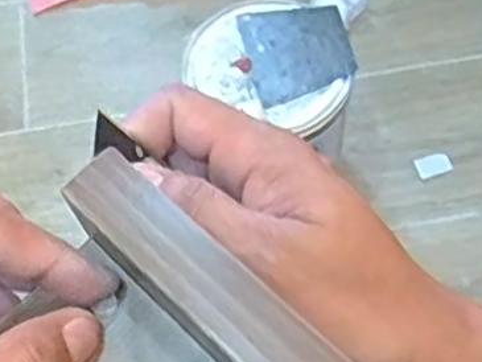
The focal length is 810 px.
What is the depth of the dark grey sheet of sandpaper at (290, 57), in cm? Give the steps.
Edge pixels: (250, 78), (352, 47)
Real span ~ 10.1 cm
Span in pixels = sqrt((352 - 250)**2 + (78 - 47)**2) = 107 px
Depth = focal length * real span / span in pixels = 810 * 10.1 / 107 = 76.5 cm
